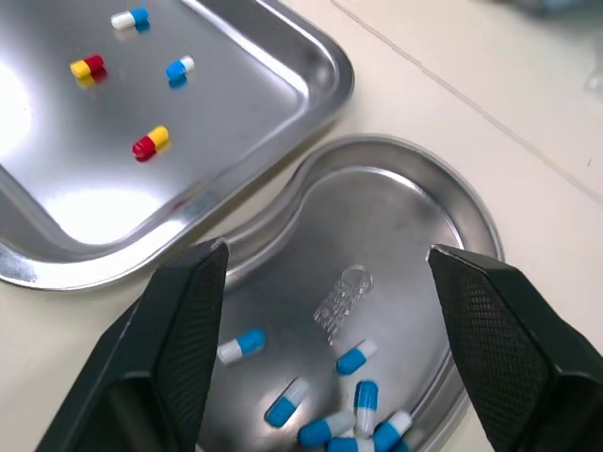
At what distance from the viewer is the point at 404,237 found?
19.3cm

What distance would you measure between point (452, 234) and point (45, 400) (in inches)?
7.62

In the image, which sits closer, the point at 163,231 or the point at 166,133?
the point at 163,231

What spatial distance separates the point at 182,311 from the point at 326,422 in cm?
10.2

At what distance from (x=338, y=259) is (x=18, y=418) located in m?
0.140

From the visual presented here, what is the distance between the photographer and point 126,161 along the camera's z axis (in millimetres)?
191

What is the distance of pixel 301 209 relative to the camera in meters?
0.185

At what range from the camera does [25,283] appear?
0.132m

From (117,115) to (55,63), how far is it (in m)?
0.055

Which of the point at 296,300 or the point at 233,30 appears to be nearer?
the point at 296,300

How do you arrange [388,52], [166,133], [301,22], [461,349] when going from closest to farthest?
[461,349] → [166,133] → [301,22] → [388,52]

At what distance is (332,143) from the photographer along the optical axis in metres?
0.192

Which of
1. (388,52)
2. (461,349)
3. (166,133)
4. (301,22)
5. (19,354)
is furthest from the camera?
(388,52)

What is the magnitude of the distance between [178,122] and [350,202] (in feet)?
0.352

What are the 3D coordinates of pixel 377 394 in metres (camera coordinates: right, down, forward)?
(0.031, 0.069, 0.152)

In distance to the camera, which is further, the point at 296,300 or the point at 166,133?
the point at 166,133

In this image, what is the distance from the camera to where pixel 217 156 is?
200 millimetres

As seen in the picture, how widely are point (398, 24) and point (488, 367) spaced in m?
0.300

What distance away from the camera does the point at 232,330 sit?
15.6cm

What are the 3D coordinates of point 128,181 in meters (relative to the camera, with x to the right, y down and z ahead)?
(-0.088, -0.024, 0.185)

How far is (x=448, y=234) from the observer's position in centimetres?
19.4

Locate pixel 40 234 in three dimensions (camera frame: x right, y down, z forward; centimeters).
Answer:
(-11.2, 0.3, 15.6)

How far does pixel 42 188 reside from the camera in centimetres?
17.6
